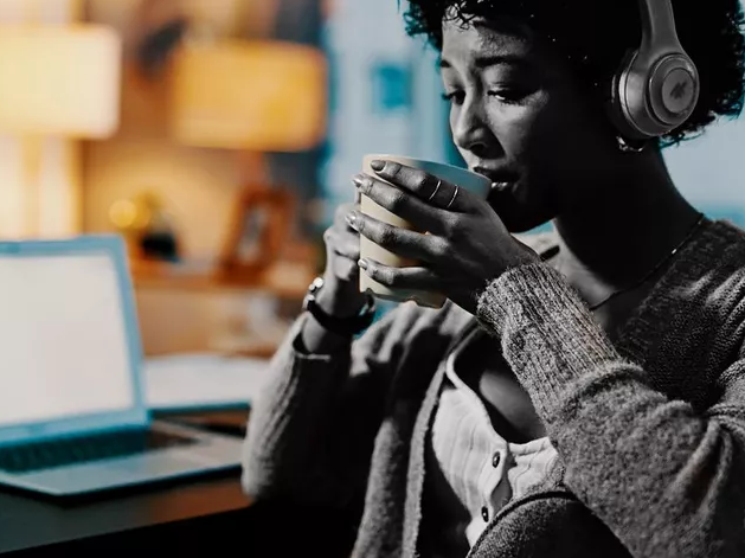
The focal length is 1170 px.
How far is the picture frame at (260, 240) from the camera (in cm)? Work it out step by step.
Edge pixels: (272, 184), (243, 284)
Real size ≈ 25.9 cm
Size in pixels = √((272 − 243)² + (284 − 184)²) = 104 px
Depth = focal length × real size / size in pixels = 1170 × 25.9 / 104 = 291.4 cm
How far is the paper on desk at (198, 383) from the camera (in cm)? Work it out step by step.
Edge pixels: (144, 384), (264, 379)
Real size ≈ 16.8 cm
Size in pixels = √((264 − 144)² + (384 − 379)²) = 120 px
Depth = focal length × real size / size in pixels = 1170 × 16.8 / 120 = 163.8 cm
